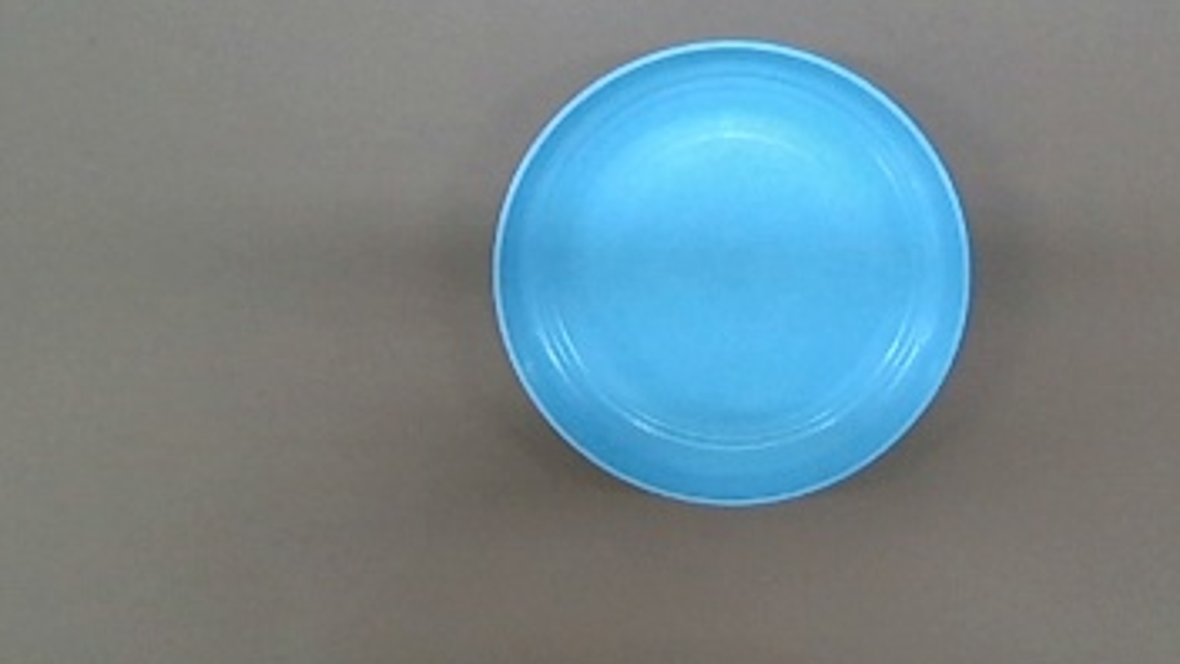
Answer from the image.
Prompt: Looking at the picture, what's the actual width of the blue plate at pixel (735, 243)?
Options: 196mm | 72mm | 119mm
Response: 196mm

